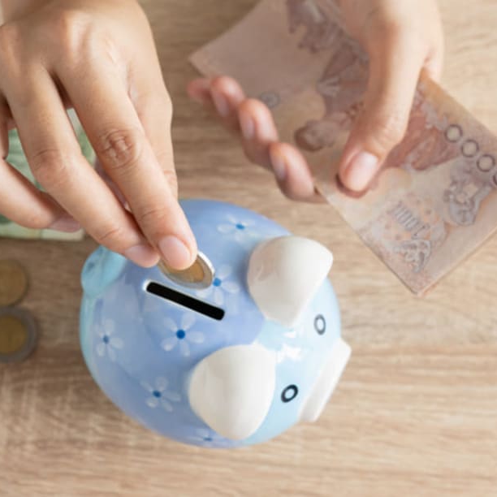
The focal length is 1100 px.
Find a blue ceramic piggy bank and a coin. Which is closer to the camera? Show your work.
Blue ceramic piggy bank: at (217, 331), depth ≈ 40.4 cm
Coin: at (8, 334), depth ≈ 48.8 cm
Comparison: 40.4 < 48.8
Closer: blue ceramic piggy bank
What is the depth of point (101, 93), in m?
0.381
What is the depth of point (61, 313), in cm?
49.2
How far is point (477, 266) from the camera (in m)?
0.493
